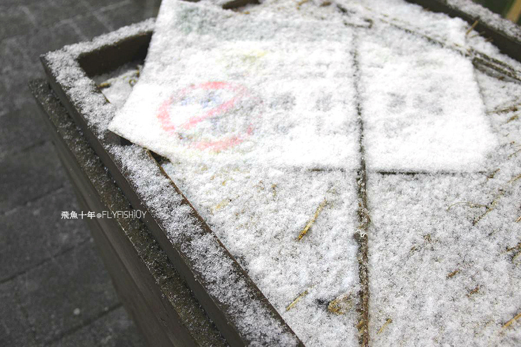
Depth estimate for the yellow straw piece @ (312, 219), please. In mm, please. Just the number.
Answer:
552
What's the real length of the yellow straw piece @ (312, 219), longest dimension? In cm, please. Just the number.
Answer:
4.5
